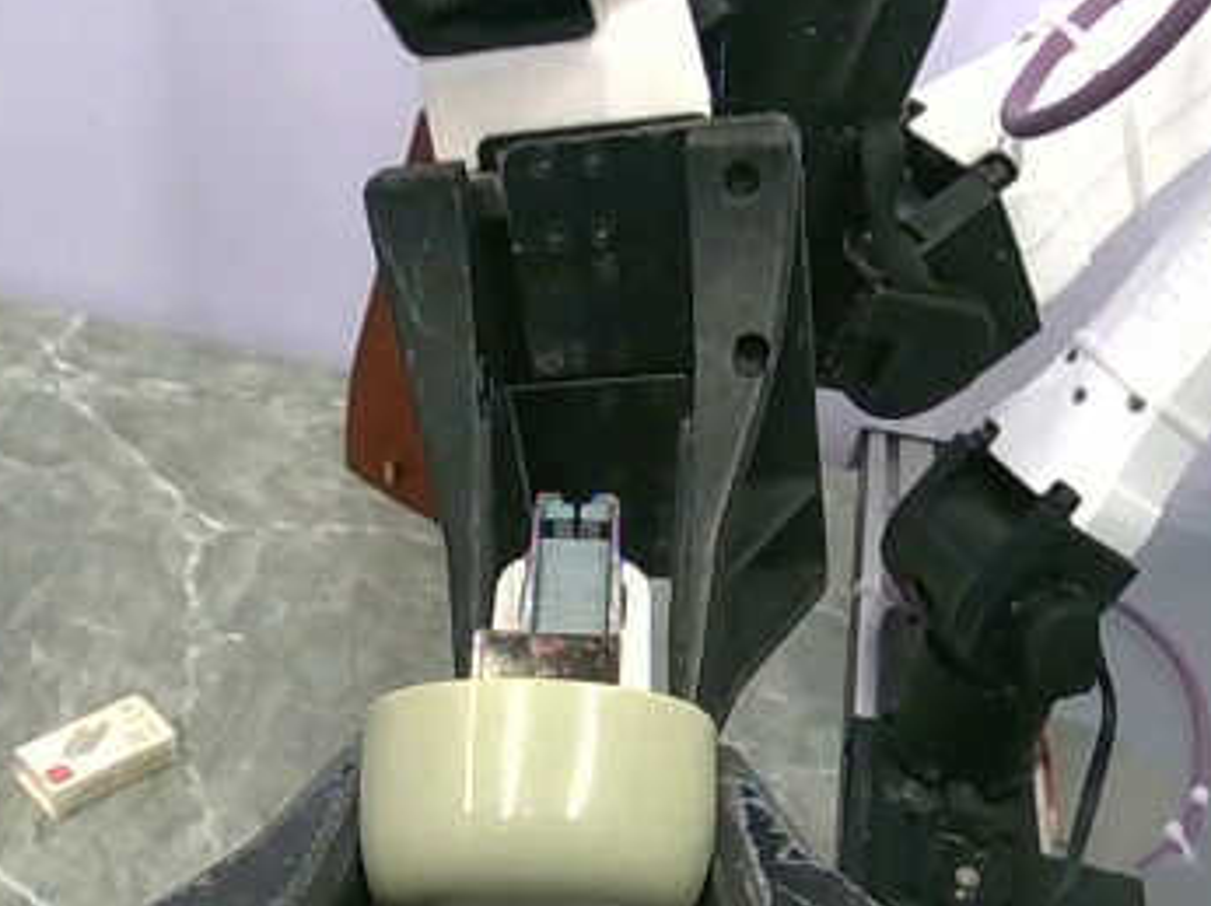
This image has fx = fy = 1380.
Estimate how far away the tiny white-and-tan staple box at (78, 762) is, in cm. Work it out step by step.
Physical size ~ 5.8 cm
Endpoints: (26, 789), (167, 718)
Size in pixels = sqrt((167 - 26)**2 + (789 - 718)**2) = 158 px
Depth = focal length * physical size / size in pixels = 1380 * 5.8 / 158 = 50.7 cm
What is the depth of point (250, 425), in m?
0.767
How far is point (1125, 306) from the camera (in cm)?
49.4
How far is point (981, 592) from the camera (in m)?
0.507
